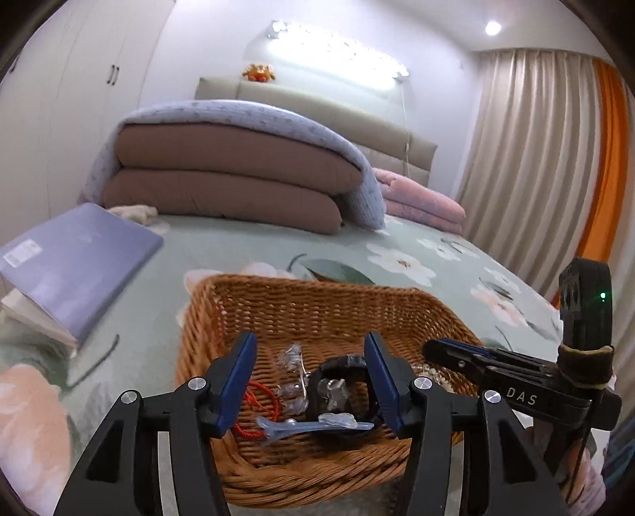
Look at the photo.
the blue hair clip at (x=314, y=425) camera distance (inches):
5.2
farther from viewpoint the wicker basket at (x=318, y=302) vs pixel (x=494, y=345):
pixel (x=494, y=345)
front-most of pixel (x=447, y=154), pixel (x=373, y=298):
pixel (x=373, y=298)
